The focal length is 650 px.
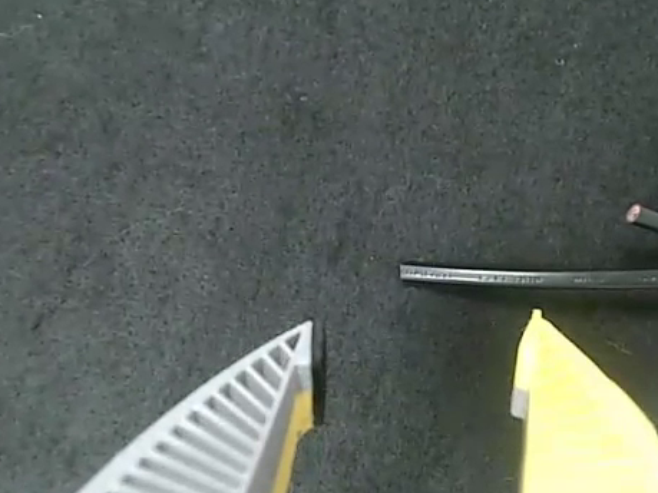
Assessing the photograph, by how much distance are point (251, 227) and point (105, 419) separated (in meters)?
0.065

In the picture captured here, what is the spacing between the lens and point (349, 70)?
0.182m

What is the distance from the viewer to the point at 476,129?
0.591 ft

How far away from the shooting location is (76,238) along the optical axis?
182 millimetres

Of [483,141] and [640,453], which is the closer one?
[640,453]

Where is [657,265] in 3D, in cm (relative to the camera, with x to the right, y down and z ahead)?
(9.0, 0.5, 17.7)

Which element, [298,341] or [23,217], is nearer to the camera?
[298,341]

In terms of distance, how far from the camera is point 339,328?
17.8 cm

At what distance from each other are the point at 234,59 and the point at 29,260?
0.259ft

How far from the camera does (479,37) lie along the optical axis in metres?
0.181

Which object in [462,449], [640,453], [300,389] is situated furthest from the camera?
[462,449]

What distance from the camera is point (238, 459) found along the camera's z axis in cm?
9.3

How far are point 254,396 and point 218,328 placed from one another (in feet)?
0.244

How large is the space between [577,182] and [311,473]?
10.8cm

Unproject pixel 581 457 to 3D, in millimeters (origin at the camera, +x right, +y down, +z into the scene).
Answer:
(34, 28, 87)

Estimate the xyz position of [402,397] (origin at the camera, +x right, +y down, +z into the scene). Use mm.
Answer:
(20, 41, 177)

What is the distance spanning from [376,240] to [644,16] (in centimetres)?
9.8

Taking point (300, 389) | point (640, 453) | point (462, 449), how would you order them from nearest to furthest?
point (640, 453) < point (300, 389) < point (462, 449)

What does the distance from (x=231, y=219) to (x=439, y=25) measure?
0.080 meters

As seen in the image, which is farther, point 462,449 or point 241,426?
point 462,449

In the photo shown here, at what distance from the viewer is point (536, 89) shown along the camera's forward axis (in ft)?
0.591

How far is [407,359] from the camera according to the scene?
17.7 cm

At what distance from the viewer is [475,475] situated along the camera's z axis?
0.175m
